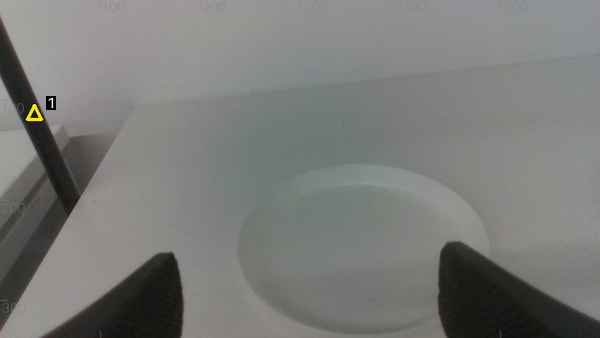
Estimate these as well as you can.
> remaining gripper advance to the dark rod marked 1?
26.8cm
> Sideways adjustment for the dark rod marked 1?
23.7cm to the left
